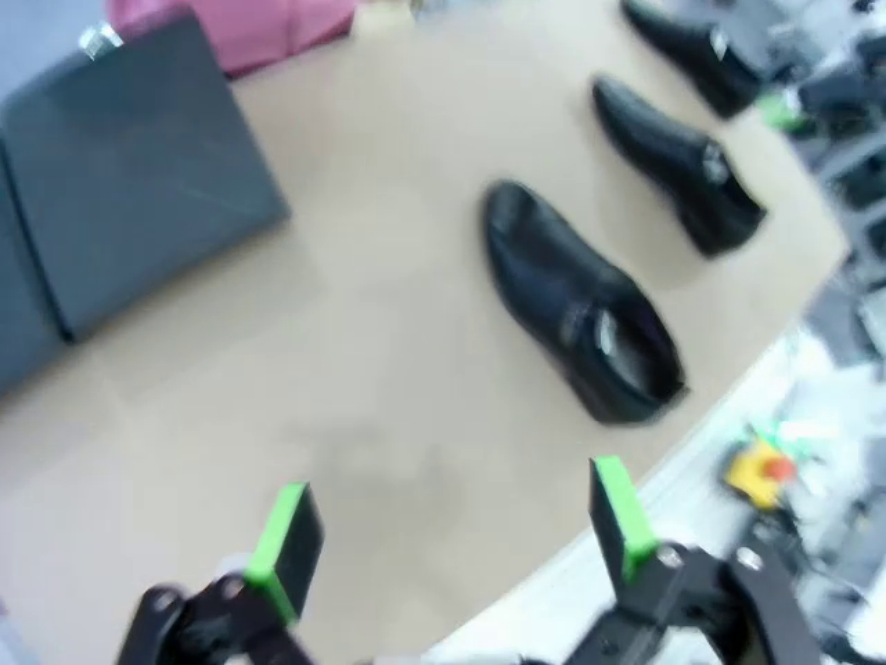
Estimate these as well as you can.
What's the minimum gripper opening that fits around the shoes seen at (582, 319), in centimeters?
9.4

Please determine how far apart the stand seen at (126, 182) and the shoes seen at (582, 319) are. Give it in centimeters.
39.7

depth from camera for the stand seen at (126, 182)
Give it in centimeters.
34.3

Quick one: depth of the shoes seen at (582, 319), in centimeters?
40.5

